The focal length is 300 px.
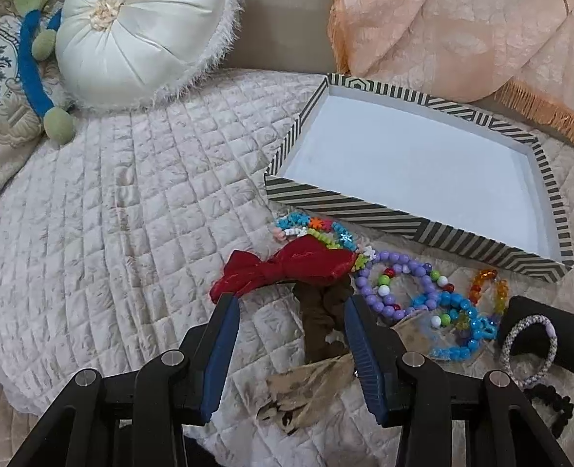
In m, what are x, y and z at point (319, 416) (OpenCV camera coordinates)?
(0.021, 0.117, 0.167)

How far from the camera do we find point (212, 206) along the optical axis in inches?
11.85

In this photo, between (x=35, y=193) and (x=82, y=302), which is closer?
(x=82, y=302)

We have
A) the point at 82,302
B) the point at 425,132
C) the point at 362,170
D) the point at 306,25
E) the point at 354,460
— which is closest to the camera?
the point at 354,460

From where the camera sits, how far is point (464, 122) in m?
0.353

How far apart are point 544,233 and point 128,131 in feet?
1.904

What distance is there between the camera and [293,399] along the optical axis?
0.159m

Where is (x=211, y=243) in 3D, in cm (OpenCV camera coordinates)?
(-7.0, 0.9, 27.4)

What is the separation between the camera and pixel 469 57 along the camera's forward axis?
1.124 feet

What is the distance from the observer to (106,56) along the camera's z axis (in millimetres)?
357

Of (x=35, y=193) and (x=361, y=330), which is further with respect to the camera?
(x=35, y=193)

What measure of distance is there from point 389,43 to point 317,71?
154 millimetres

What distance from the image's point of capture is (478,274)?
235mm

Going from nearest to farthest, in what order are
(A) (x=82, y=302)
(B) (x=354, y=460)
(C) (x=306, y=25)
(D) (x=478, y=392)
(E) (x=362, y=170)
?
1. (D) (x=478, y=392)
2. (B) (x=354, y=460)
3. (A) (x=82, y=302)
4. (E) (x=362, y=170)
5. (C) (x=306, y=25)

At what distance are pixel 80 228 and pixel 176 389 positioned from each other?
1.012 ft

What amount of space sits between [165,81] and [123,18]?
0.144 m

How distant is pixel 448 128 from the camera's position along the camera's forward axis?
0.362 m

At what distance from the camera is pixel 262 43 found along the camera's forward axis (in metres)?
0.486

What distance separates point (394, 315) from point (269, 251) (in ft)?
0.394

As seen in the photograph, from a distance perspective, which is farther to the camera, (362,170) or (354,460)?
(362,170)

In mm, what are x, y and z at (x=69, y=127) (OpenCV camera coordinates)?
(-379, -183, 400)

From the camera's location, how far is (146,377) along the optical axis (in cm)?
6.8

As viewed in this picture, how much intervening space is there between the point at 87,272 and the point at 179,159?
17.3cm
